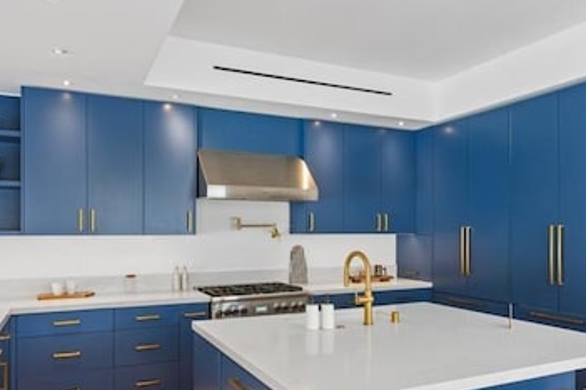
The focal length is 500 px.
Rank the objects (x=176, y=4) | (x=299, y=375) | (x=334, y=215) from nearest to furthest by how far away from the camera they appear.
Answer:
(x=299, y=375) < (x=176, y=4) < (x=334, y=215)

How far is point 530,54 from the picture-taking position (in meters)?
3.89

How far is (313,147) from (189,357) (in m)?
2.17

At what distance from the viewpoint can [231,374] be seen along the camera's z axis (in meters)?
2.10

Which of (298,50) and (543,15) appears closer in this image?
(543,15)

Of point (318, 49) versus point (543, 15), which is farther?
point (318, 49)

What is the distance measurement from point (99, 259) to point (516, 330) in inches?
128

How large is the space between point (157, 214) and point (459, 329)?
103 inches

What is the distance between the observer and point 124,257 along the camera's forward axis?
165 inches

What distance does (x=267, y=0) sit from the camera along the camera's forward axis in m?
3.19

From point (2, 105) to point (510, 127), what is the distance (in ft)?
13.1

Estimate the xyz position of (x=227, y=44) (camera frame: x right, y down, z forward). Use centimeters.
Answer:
(-49, -113, 391)

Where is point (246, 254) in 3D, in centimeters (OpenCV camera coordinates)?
(-44, 57, 463)

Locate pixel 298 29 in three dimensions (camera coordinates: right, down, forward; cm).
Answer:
(4, -115, 362)

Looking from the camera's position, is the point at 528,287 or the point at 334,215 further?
the point at 334,215

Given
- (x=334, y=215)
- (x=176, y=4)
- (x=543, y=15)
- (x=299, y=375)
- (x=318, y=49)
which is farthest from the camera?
(x=334, y=215)

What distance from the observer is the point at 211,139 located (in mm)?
4296

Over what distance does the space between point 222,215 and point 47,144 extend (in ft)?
4.99

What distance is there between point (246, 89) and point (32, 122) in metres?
1.59

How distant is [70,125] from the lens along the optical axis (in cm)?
386

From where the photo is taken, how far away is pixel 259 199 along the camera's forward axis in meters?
4.21

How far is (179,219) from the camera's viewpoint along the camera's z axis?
414 centimetres

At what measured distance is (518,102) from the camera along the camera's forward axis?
13.3 ft
